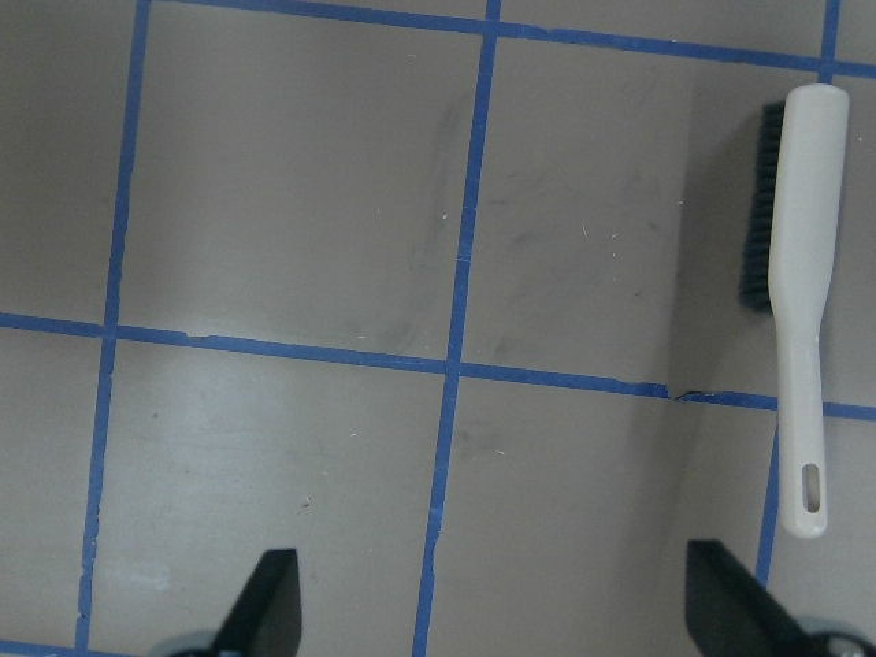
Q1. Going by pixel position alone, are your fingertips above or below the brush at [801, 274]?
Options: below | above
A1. below

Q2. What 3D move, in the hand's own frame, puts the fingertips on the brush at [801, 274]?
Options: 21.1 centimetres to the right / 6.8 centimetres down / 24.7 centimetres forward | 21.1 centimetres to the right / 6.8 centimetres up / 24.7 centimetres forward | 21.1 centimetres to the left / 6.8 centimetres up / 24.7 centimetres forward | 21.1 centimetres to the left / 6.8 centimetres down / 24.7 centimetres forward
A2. 21.1 centimetres to the right / 6.8 centimetres up / 24.7 centimetres forward

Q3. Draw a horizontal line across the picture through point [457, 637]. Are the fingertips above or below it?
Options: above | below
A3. above

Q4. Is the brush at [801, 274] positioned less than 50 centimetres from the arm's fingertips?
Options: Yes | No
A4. Yes

